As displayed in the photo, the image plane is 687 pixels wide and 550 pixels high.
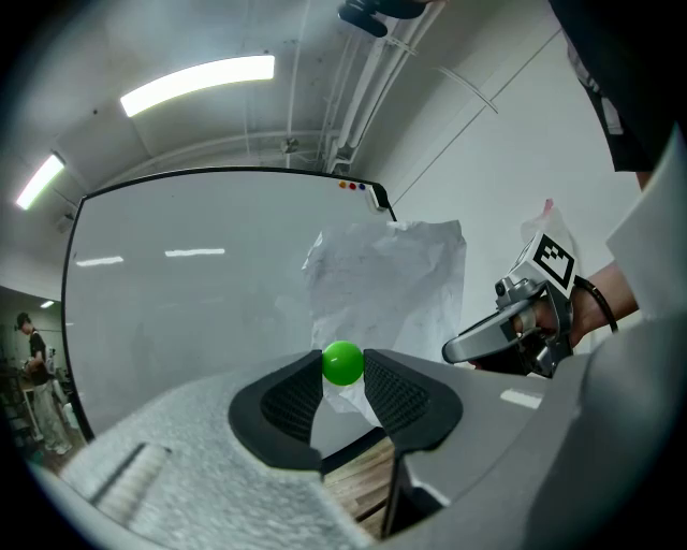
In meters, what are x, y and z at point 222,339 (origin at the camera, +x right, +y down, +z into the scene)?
(-0.264, 0.147, 0.290)

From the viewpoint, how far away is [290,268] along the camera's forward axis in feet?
1.354

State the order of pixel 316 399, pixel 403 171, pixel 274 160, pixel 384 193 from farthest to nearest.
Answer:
pixel 274 160
pixel 403 171
pixel 384 193
pixel 316 399

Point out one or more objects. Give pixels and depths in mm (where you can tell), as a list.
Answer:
- ball (341, 363): 96 mm
- sheet (385, 285)
- person (32, 365)

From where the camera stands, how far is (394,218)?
2.369 ft

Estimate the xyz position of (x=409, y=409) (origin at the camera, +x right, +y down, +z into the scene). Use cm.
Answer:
(2.8, 5.9, 5.4)

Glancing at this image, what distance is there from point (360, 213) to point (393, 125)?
1.795 metres

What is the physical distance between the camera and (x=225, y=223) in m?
0.364

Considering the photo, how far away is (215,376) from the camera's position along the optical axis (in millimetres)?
249

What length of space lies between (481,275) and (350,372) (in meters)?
1.461

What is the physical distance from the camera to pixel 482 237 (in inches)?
39.86

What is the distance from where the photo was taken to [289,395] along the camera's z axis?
0.203 ft

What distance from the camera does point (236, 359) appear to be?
0.291 metres

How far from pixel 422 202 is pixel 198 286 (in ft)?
5.832

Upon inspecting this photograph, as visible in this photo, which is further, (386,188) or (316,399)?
(386,188)

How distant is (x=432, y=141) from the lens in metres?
1.154

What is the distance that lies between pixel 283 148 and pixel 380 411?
2146 millimetres

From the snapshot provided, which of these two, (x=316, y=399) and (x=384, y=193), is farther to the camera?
(x=384, y=193)
